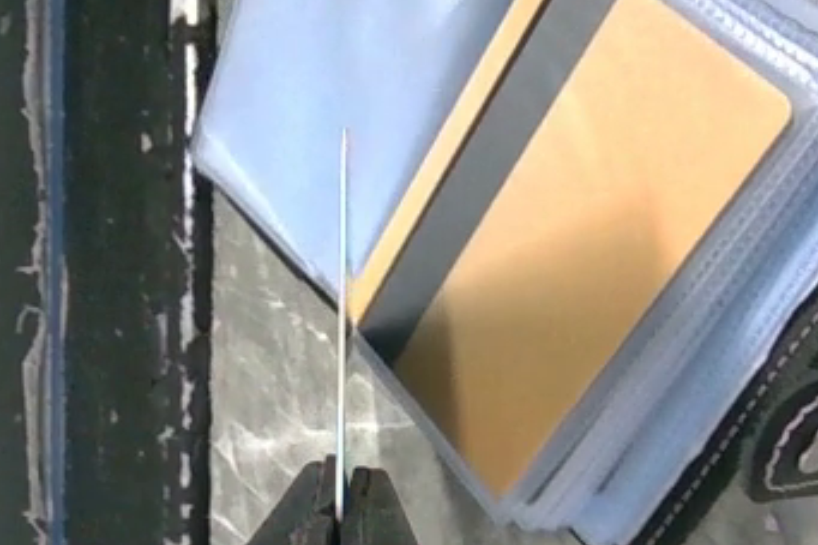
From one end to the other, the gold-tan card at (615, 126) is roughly three inches.
